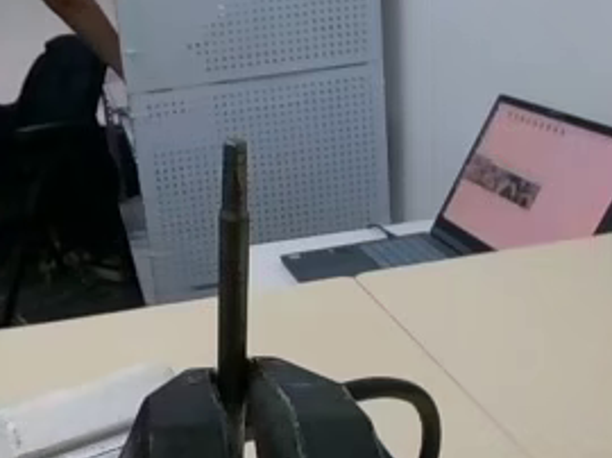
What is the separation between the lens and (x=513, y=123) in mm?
1314

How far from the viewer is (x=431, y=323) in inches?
30.20

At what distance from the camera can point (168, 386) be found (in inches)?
3.38

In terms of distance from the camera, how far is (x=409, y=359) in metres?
0.709
